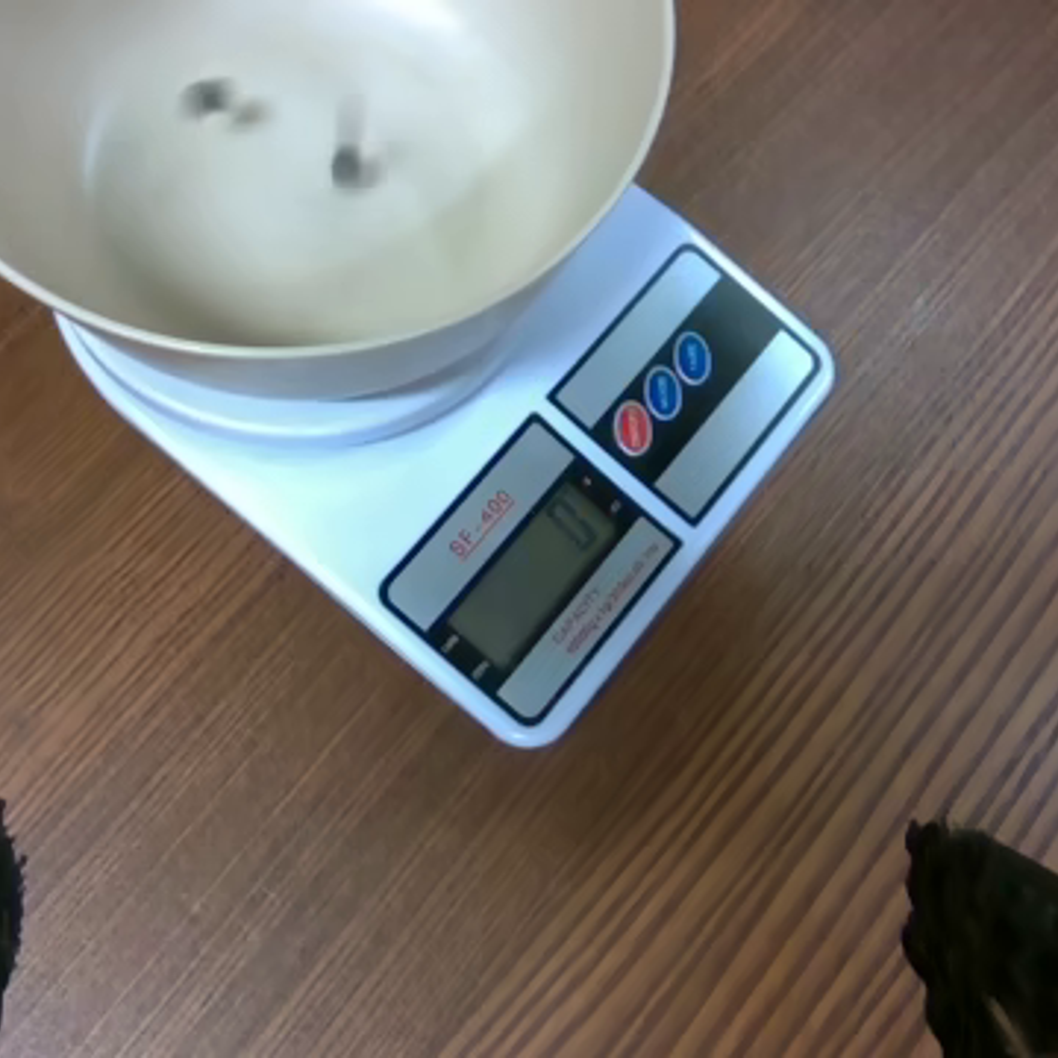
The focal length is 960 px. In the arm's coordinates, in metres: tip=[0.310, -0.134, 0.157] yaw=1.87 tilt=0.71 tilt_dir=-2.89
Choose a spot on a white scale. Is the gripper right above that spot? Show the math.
White scale: at (504, 501)
Spot straight below the gripper: (453, 813)
Error right in the picture ~ 0.013 m
Error up in the picture ~ 0.082 m
Picture right, in the arm's axes = (cos(yaw), sin(yaw)) = (cos(1.87), sin(1.87)) = (-0.295, 0.956)
Picture up, in the arm's axes = (-sin(yaw), cos(yaw)) = (-0.956, -0.295)
Move = error right * picture right + error up * picture up = 0.013 * (-0.295, 0.956) + 0.082 * (-0.956, -0.295) = (-0.082, -0.012) m
Target = tip + move = (0.310, -0.134) + (-0.082, -0.012) = (0.228, -0.146) m
Length of the move = sqrt((-0.082)**2 + (-0.012)**2) = 0.083 m
Lined up (within 0.02 m)? 0.083 >= 0.02, so no
